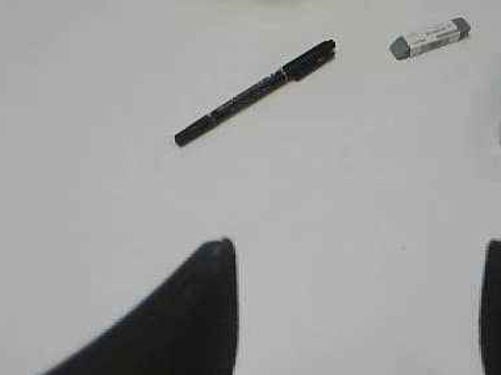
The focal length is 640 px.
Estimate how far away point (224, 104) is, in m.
0.458
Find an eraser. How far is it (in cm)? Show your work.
Position in the image: (409, 45)
Endpoints: (390, 51), (469, 25)
Span in the image = √((469 − 390)² + (51 − 25)²) = 83 px
Real span ≈ 6.8 cm
Depth = focal length × real span ÷ span in the image = 640 × 6.8 ÷ 83 = 52.4 cm
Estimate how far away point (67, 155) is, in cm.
43.4
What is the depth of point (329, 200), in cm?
41.9
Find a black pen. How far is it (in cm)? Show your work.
Position in the image: (318, 54)
Endpoints: (176, 143), (334, 46)
Span in the image = √((334 − 176)² + (143 − 46)²) = 185 px
Real span ≈ 13.9 cm
Depth = focal length × real span ÷ span in the image = 640 × 13.9 ÷ 185 = 48.1 cm
